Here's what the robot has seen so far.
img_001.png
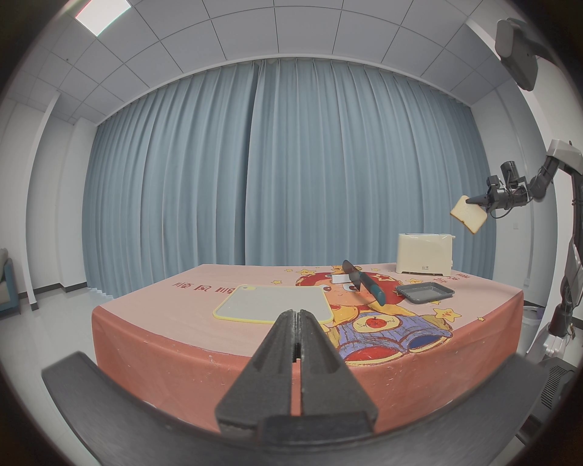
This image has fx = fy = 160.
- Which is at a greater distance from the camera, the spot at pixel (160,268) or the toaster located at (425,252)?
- Farther: the spot at pixel (160,268)
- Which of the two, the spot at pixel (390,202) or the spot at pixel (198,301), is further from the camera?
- The spot at pixel (390,202) is deeper.
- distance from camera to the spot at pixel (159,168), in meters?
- About 1.25 m.
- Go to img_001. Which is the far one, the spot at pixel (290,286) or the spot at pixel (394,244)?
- Farther: the spot at pixel (394,244)
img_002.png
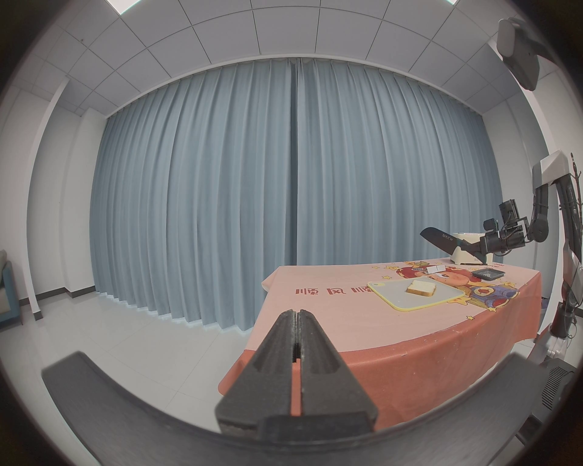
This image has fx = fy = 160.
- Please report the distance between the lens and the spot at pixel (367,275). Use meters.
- Close to 0.57 m.
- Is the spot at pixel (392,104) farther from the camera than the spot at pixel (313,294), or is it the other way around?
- That's the spot at pixel (392,104).
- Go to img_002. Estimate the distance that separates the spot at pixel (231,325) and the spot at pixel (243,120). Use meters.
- It comes to 1.88 m.
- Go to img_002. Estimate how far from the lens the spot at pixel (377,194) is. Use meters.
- The depth is 1.22 m.
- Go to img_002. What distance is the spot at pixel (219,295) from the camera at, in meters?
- 1.24 m from the camera.
